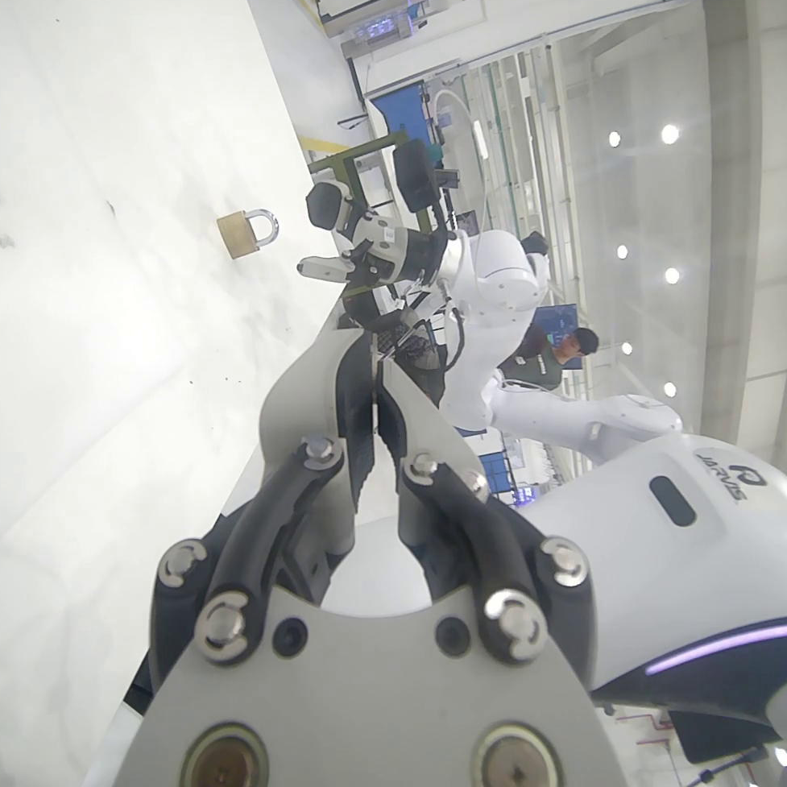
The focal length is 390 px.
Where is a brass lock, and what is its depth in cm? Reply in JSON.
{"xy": [236, 227], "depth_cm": 41.2}
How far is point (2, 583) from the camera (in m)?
0.161
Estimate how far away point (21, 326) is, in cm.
19.7
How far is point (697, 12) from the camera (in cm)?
291.2
